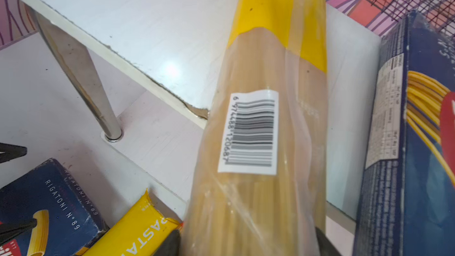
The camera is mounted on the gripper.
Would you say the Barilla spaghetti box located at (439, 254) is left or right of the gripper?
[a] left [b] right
b

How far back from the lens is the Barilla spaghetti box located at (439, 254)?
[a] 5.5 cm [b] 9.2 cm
b

